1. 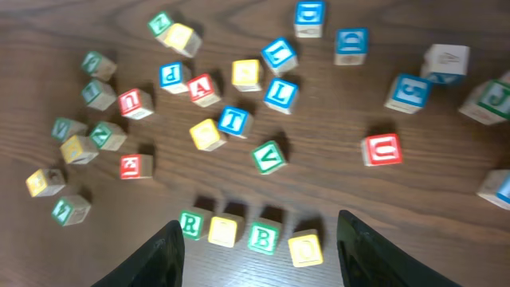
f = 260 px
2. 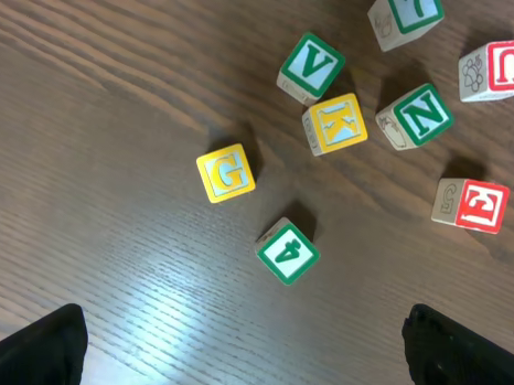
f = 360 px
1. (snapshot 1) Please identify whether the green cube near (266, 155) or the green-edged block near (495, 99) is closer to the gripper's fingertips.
the green cube
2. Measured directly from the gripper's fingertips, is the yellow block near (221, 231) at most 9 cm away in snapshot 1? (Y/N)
N
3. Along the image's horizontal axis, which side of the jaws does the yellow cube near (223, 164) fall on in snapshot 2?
left
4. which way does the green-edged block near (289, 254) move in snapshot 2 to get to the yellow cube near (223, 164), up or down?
up
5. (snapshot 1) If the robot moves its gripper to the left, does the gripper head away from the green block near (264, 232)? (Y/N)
Y
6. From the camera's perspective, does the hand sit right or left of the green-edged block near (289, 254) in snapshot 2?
left
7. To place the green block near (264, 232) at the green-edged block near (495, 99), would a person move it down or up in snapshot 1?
up
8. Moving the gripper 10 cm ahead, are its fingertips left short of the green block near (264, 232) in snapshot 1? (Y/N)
Y
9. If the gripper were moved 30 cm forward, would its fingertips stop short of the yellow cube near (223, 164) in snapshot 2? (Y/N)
N
